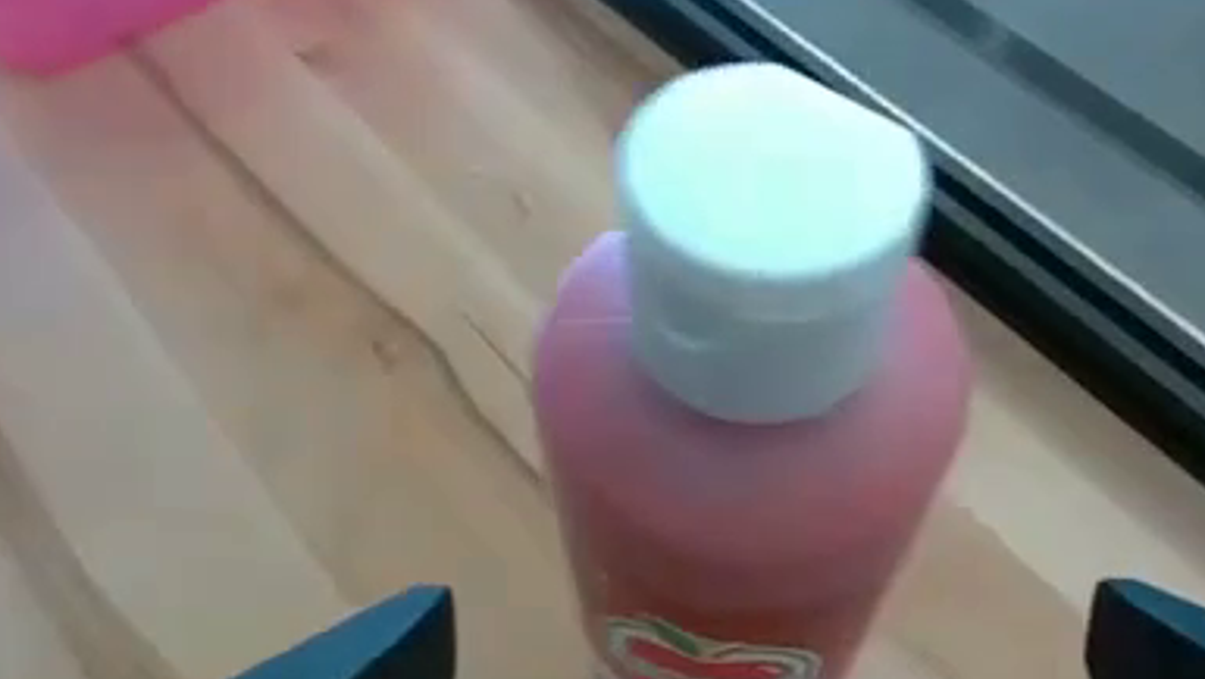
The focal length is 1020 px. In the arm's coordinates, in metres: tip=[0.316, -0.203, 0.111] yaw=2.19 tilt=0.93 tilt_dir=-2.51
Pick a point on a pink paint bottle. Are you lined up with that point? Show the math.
Pink paint bottle: at (755, 442)
Where the gripper would land, going straight down: (800, 632)
Gap right in the picture ≈ -0.005 m
Gap up in the picture ≈ 0.011 m
Picture right, in the arm's axes = (cos(yaw), sin(yaw)) = (cos(2.19), sin(2.19)) = (-0.580, 0.814)
Picture up, in the arm's axes = (-sin(yaw), cos(yaw)) = (-0.814, -0.580)
Move = gap right * picture right + gap up * picture up = -0.005 * (-0.580, 0.814) + 0.011 * (-0.814, -0.580) = (-0.006, -0.010) m
New position = tip + move = (0.316, -0.203) + (-0.006, -0.010) = (0.310, -0.213) m
Length of the move = sqrt((-0.006)^2 + (-0.010)^2) = 0.012 m
Lined up (within 0.02 m)? 0.012 < 0.02, so yes
